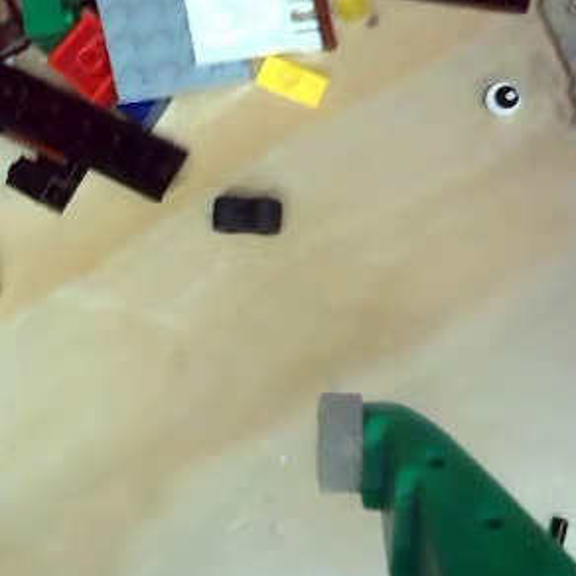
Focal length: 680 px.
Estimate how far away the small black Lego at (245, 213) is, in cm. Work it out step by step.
Actual size ≈ 2.3 cm
Edges: (211, 212), (282, 215)
Size in the image = √((282 − 211)² + (215 − 212)²) = 71 px
Distance from the camera = focal length × actual size ÷ size in the image = 680 × 2.3 ÷ 71 = 22.0 cm
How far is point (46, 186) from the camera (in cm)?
22.7
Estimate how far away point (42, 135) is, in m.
0.22
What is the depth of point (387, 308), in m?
0.22
